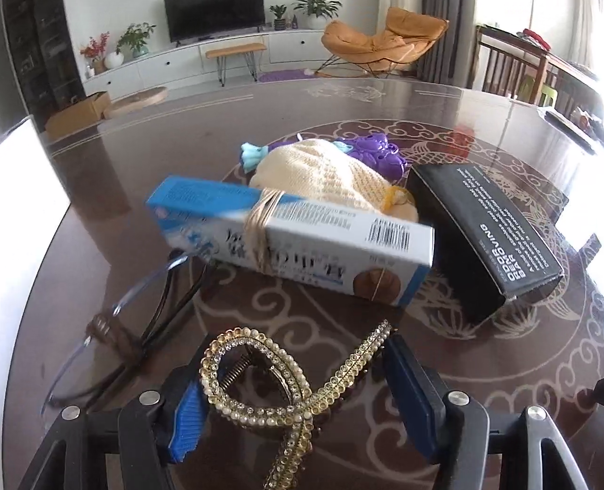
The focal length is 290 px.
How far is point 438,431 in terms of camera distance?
2.31 inches

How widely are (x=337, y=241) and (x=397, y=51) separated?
6.290 feet

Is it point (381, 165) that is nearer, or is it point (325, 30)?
point (381, 165)

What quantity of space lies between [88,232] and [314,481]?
25.7 centimetres

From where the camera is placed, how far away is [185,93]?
2.025 metres

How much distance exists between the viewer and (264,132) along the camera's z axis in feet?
0.969

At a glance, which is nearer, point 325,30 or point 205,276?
point 205,276

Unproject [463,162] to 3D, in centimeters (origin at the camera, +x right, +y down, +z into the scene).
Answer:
(16.8, -8.9, 26.1)

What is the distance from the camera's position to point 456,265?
151mm

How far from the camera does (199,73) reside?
2.139m

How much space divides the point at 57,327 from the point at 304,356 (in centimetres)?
17.7

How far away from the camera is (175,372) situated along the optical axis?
85mm

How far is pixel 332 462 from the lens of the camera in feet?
0.314

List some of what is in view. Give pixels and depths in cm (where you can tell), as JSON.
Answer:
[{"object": "worktop", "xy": [525, 379], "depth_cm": 11.1}, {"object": "gold hair clip", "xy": [290, 403]}]

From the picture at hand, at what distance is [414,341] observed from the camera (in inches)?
5.23

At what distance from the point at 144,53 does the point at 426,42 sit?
2.404m

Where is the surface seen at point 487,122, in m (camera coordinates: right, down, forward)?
(0.281, -0.192, 0.350)
